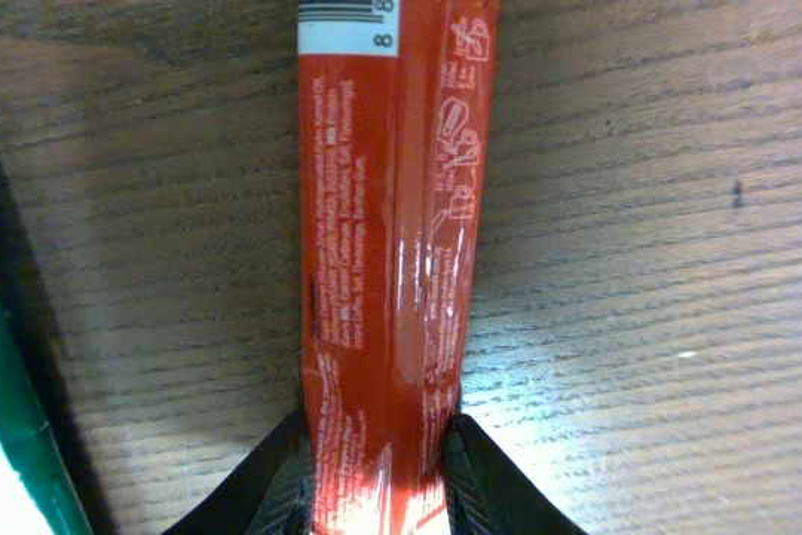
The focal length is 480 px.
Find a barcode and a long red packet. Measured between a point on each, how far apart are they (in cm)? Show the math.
Barcode: pixel (345, 27), depth ≈ 6.2 cm
Long red packet: pixel (397, 54), depth ≈ 6.2 cm
Gap in the image plane ≈ 0.7 cm
Depth gap = 6.2 − 6.2 = 0.0 cm
Distance = √(gap in the image plane² + depth gap²) = √(0.7² + 0.0²) = 0.7 cm
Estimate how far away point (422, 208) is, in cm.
6.9
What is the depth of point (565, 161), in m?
0.080
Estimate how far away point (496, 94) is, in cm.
7.6
